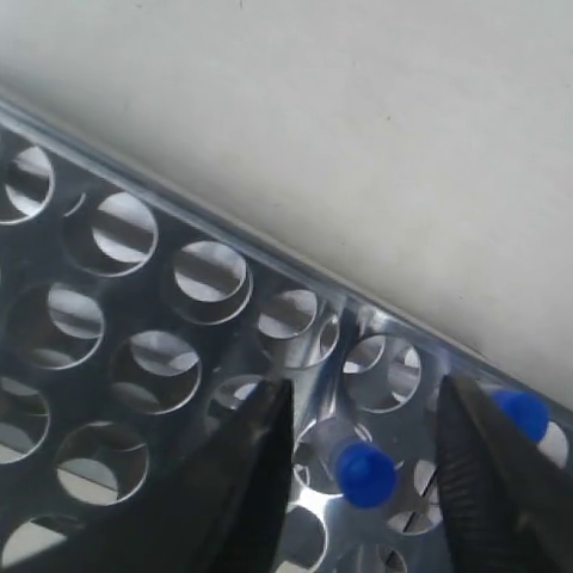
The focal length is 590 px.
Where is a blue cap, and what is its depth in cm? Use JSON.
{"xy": [365, 472], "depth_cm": 12.4}
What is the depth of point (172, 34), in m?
0.215
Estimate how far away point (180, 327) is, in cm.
14.7
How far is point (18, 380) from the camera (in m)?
0.142
